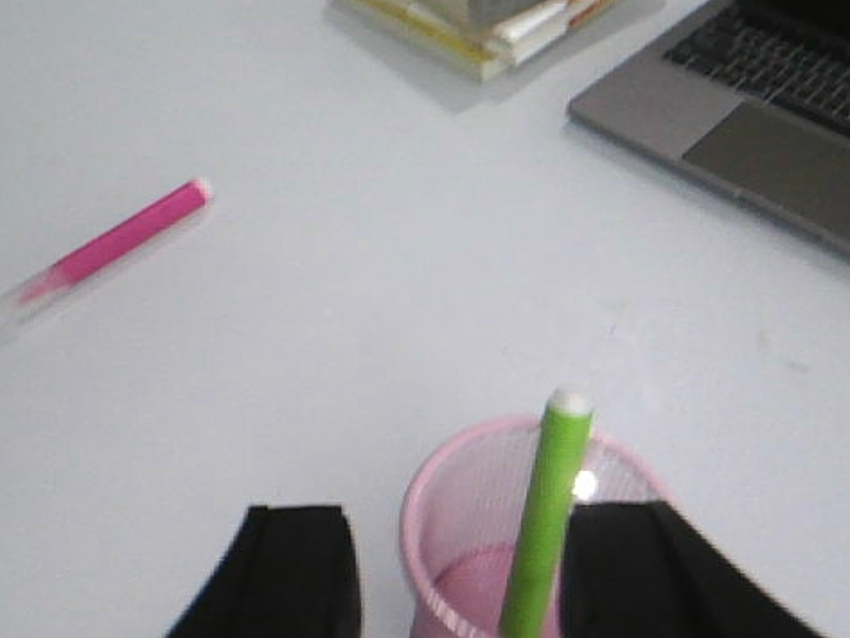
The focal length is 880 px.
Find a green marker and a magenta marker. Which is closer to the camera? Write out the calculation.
Green marker: pixel (565, 428), depth: about 28.9 cm
Magenta marker: pixel (169, 209), depth: about 49.5 cm
Comparison: 28.9 < 49.5
Closer to the camera: green marker
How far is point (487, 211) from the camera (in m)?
0.519
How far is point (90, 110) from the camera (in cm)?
56.7
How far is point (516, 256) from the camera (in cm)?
49.6
